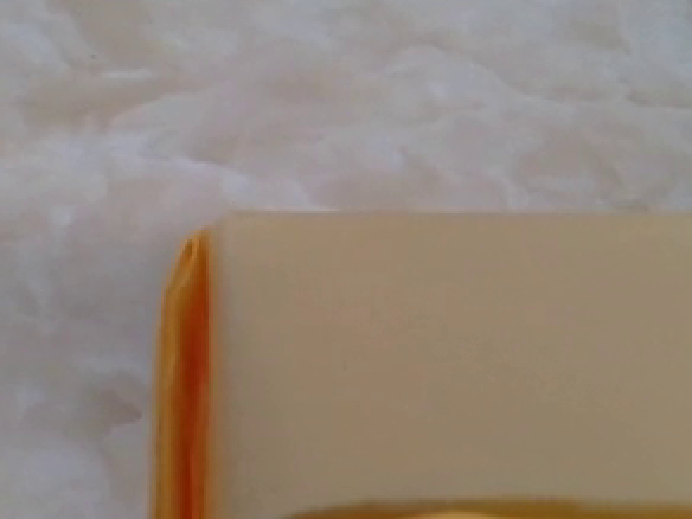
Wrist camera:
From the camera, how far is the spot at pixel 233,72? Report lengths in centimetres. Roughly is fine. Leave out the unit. 27
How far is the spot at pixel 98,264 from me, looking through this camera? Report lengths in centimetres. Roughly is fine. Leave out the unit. 21
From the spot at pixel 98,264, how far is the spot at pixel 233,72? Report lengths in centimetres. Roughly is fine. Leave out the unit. 8
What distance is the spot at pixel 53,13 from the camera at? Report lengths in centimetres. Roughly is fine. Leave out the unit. 27
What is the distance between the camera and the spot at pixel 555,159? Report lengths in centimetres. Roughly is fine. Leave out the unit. 26
